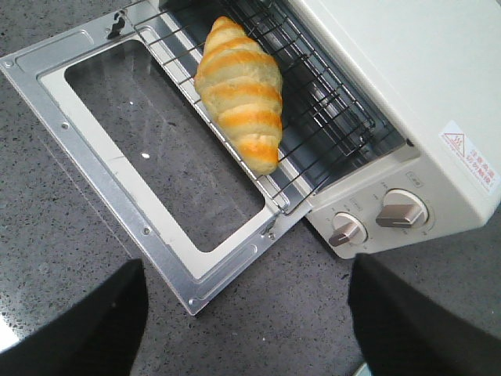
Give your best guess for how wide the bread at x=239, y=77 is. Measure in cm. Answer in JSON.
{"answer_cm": 7.6}
